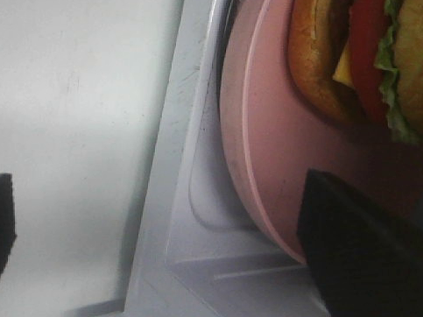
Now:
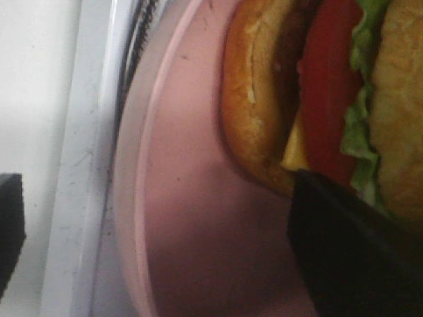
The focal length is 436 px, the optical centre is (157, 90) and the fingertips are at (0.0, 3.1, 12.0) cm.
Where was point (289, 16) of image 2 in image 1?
out of view
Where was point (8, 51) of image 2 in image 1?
[134, 0]
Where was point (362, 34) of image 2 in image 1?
out of view
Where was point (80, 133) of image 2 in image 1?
[188, 57]
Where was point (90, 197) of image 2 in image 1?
[196, 99]
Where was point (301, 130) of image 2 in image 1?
[348, 54]
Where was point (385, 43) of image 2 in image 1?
out of view
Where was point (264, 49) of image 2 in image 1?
[324, 3]
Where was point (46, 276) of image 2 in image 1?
[155, 160]
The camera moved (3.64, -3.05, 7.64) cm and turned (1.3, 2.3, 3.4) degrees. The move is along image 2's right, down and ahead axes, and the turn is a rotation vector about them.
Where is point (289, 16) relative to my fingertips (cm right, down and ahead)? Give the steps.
Same point in image 1: out of view, so can't triangulate
Depth by eye ≈ 15.7 cm
Right of the camera = (x - centre x) · depth / focal length = (289 - 157) · 15.7 / 436 = 4.8 cm
Down from the camera = (y - centre y) · depth / focal length = (16 - 90) · 15.7 / 436 = -2.7 cm
Offset = (right, down, depth) - fingertips = (4.8, -2.7, 15.7) - (0.0, 3.1, 12.0) = (4.8, -5.8, 3.7) cm
Is that point where the fingertips would close? no
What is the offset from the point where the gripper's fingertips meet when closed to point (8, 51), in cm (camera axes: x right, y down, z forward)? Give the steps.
Same point in image 1: (134, 0)
Lens distortion: small
Without the rotation = (134, 0) rotated by (-1.3, -2.3, -3.4) degrees = (112, 12)
Shift in x = 112 - 8 = 104 px
Pixels from centre = 112 - 157 = -45 px
Depth = (focal length · move right - pixels from centre · move ahead) / shift = (436 · 3.64 - (-45) · 7.64) / 104 = (1587.04 - (-343.8)) / 104 = 1930.84 / 104 = 18.6 cm
Right of the camera = (x - centre x) · depth / focal length = (8 - 157) · 18.6 / 436 = -6.4 cm
Down from the camera = (y - centre y) · depth / focal length = (51 - 90) · 18.6 / 436 = -1.7 cm
Offset = (right, down, depth) - fingertips = (-6.4, -1.7, 18.6) - (0.0, 3.1, 12.0) = (-6.4, -4.8, 6.6) cm
Is that point where the fingertips would close? no
